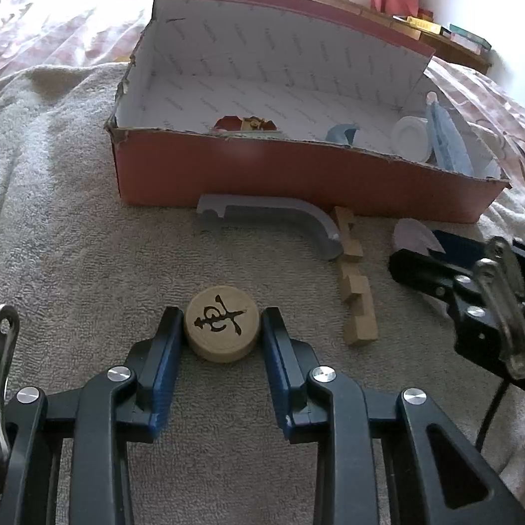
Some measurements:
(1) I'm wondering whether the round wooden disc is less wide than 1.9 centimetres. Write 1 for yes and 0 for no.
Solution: 0
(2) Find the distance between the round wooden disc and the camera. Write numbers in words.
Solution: eleven centimetres
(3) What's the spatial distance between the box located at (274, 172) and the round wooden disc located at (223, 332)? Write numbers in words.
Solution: seven centimetres
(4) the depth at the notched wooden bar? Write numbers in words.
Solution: fourteen centimetres
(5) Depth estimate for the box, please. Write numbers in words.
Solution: fourteen centimetres
